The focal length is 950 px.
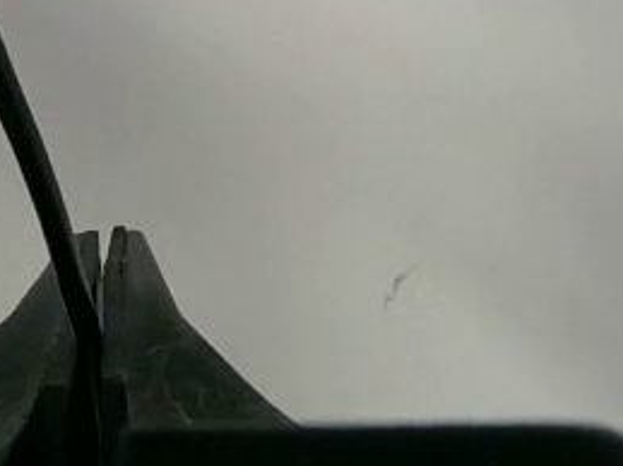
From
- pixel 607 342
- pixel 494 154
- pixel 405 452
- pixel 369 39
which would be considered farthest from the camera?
pixel 369 39

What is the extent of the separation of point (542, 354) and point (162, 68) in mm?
195

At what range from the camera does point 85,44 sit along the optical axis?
42.6cm

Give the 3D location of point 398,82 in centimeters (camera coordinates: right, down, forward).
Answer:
(3.0, -5.4, 34.8)

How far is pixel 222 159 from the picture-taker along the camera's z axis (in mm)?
371

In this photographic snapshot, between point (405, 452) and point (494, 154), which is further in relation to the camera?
point (494, 154)

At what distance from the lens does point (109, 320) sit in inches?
4.10

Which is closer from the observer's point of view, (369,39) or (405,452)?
(405,452)

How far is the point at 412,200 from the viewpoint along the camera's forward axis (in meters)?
0.331

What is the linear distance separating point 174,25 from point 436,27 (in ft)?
0.390

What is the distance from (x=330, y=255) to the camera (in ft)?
1.107

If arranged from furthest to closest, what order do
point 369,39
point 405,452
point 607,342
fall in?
point 369,39, point 607,342, point 405,452

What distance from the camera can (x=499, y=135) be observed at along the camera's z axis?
1.065 feet

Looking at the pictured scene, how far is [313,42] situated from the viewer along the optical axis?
1.212 feet

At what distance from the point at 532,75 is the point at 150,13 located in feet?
0.568

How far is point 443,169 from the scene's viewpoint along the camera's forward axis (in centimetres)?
32.9

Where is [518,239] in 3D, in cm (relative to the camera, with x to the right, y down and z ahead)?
(6.3, 0.1, 31.1)

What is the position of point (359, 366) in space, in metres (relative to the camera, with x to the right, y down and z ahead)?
(0.014, 0.042, 0.320)

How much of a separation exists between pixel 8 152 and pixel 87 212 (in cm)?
6.2

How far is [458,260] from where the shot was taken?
0.317m

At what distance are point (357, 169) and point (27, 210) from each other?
6.04 inches

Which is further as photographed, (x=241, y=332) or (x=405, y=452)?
(x=241, y=332)

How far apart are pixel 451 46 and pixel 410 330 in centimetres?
10.1
